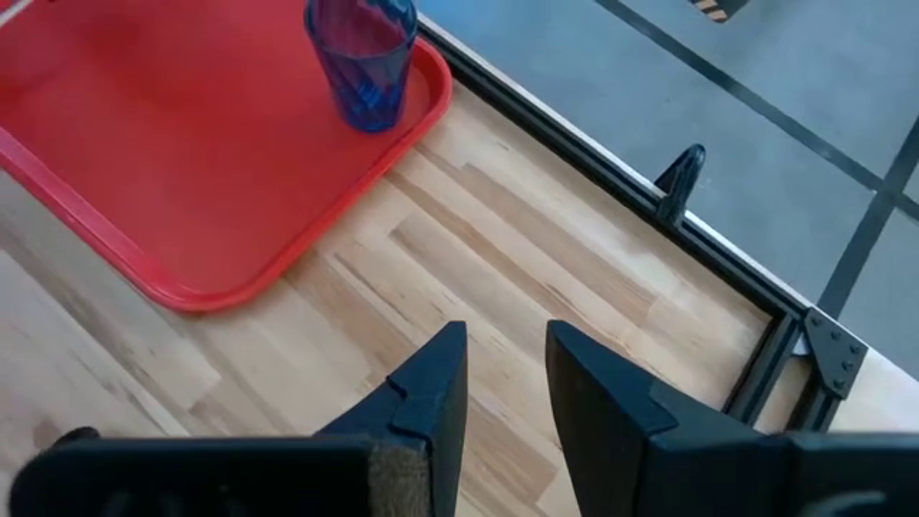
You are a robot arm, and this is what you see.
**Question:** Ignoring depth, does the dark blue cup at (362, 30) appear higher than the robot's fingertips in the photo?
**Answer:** Yep.

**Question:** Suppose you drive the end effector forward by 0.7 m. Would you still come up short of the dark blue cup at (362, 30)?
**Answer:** Nope.

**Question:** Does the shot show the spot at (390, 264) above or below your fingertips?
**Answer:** Above.

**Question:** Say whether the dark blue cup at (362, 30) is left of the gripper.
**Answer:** Yep.

